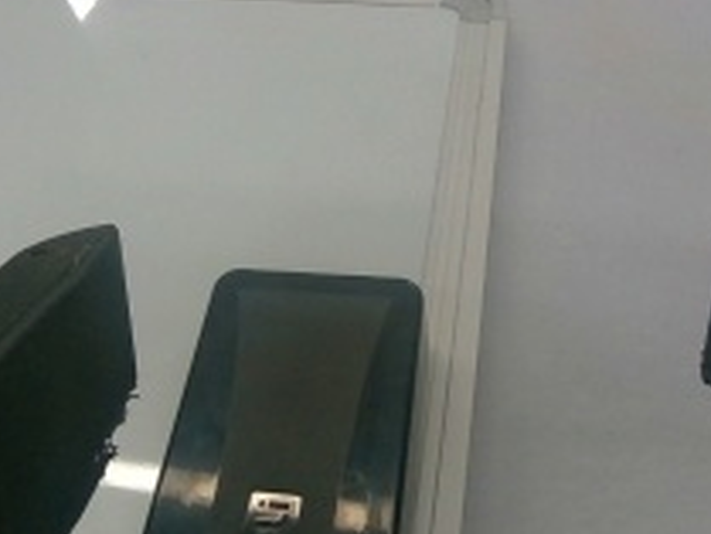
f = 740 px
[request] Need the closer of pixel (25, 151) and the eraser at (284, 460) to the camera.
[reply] The eraser at (284, 460).
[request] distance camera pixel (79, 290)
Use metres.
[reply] It's 0.08 metres away.
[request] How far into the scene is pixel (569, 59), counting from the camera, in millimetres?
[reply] Around 265 millimetres.
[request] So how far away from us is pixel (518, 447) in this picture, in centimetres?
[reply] Roughly 19 centimetres from the viewpoint.
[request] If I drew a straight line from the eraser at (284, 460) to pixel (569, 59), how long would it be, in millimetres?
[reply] Best guess: 188 millimetres.
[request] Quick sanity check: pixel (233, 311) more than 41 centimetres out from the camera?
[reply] nope
